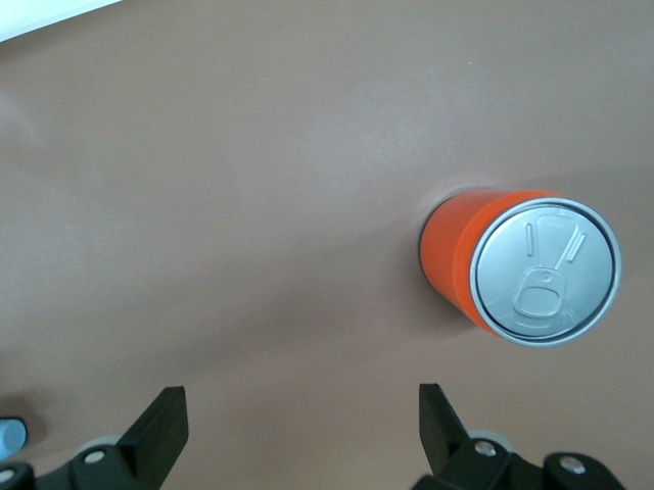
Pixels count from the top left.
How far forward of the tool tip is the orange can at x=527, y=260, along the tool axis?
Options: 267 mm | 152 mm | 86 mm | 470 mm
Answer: 267 mm
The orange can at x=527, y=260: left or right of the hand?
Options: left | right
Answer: right
